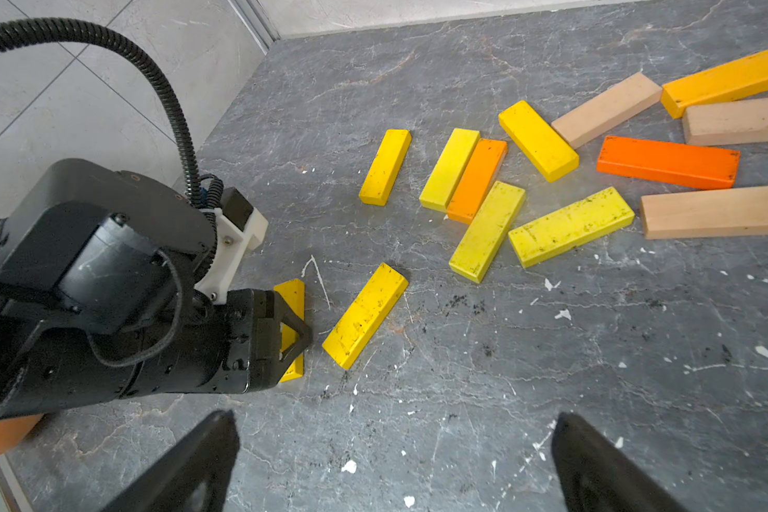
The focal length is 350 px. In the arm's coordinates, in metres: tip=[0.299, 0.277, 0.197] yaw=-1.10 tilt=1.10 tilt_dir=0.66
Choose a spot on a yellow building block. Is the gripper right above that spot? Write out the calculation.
Yellow building block: at (540, 143)
Going straight down, the gripper lands at: (497, 462)
Offset right in the image ≈ 0.079 m
Offset up in the image ≈ 0.237 m
Image right, in the arm's axes = (cos(yaw), sin(yaw)) = (cos(-1.10), sin(-1.10)) = (0.454, -0.891)
Image up, in the arm's axes = (-sin(yaw), cos(yaw)) = (0.891, 0.454)
Move = offset right * image right + offset up * image up = 0.079 * (0.454, -0.891) + 0.237 * (0.891, 0.454) = (0.247, 0.037) m
New position = tip + move = (0.299, 0.277) + (0.247, 0.037) = (0.546, 0.314) m
Length of the move = sqrt(0.247^2 + 0.037^2) = 0.250 m
Lined up (within 0.02 m)? 0.250 >= 0.02, so no
